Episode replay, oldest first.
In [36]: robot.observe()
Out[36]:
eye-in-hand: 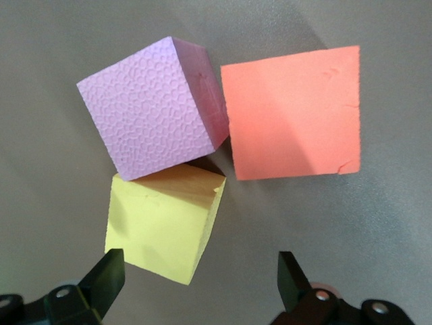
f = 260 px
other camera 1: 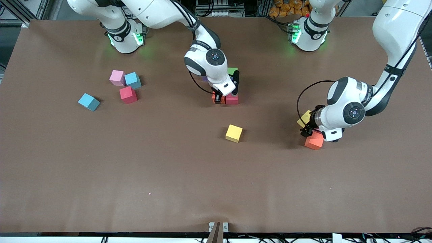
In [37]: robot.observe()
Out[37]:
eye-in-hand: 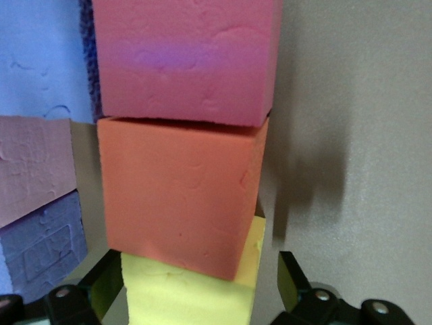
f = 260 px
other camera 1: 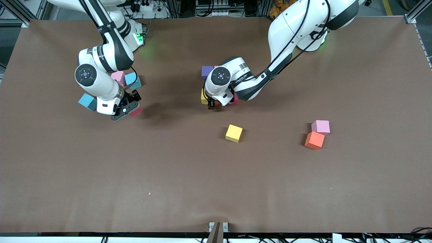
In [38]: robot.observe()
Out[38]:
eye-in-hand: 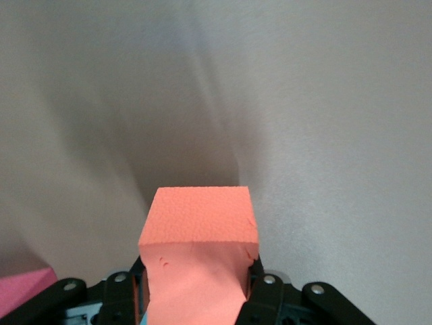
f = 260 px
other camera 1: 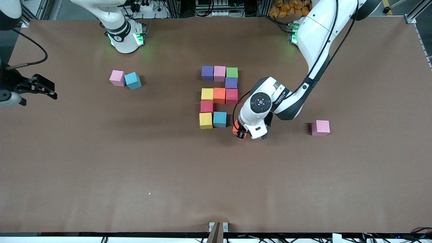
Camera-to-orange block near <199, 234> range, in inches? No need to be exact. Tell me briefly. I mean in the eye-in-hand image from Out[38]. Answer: Close to 5 inches.
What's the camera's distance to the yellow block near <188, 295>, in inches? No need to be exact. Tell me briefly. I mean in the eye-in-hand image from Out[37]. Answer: Its depth is about 5 inches.
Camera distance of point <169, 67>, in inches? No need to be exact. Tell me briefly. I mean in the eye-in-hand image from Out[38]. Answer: I'd estimate 7 inches.
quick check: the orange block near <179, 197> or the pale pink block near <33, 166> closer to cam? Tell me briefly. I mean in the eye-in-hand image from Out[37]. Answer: Closer: the orange block
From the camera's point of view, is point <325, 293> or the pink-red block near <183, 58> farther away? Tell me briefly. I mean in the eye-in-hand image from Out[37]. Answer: I think point <325, 293>.
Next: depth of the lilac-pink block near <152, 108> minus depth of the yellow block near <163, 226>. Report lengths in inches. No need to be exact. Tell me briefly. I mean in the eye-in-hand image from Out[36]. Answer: Approximately -1 inch.
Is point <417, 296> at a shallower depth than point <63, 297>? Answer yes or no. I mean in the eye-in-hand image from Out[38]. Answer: No.
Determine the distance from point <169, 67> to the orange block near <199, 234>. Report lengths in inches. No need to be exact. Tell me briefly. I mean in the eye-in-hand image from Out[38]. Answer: About 4 inches, straight-line.
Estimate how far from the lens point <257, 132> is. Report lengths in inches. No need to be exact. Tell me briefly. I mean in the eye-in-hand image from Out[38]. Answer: Around 7 inches.
